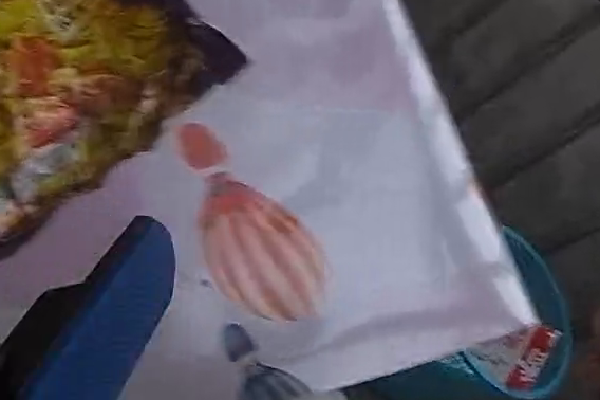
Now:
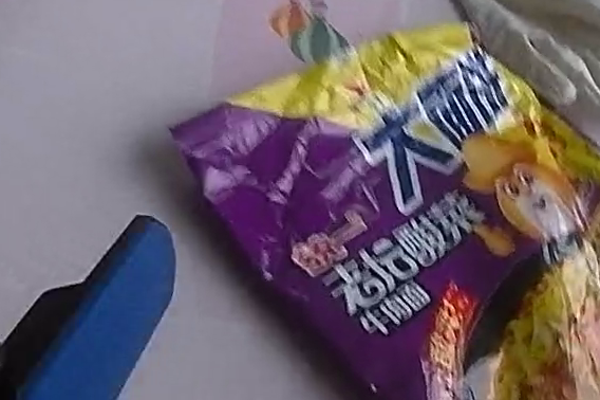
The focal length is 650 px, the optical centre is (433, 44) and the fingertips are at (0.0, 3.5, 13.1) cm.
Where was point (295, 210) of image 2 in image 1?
out of view
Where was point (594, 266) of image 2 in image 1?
[55, 8]
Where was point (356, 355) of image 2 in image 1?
out of view
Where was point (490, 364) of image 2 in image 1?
out of view
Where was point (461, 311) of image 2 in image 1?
out of view
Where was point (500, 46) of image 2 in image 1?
out of view
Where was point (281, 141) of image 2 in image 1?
out of view
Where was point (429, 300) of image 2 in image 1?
out of view
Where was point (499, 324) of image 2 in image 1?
out of view
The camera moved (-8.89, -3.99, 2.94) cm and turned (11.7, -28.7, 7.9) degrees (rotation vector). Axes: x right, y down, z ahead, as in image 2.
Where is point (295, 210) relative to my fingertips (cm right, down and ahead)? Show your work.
In image 1: out of view, so can't triangulate
Depth ~ 21.9 cm
Right of the camera ~ -4.8 cm
Down from the camera ~ 5.8 cm
Offset = (right, down, depth) - fingertips = (-4.8, 5.8, 21.9) - (0.0, 3.5, 13.1) = (-4.8, 2.3, 8.8) cm
Between the fingers? no
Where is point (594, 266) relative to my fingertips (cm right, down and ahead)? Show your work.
In image 1: (55, 8)
Lens distortion: too large to triangulate
Depth ~ 25.3 cm
Right of the camera ~ 6.7 cm
Down from the camera ~ 9.2 cm
Offset = (right, down, depth) - fingertips = (6.7, 9.2, 25.3) - (0.0, 3.5, 13.1) = (6.7, 5.7, 12.2) cm
Between the fingers? no
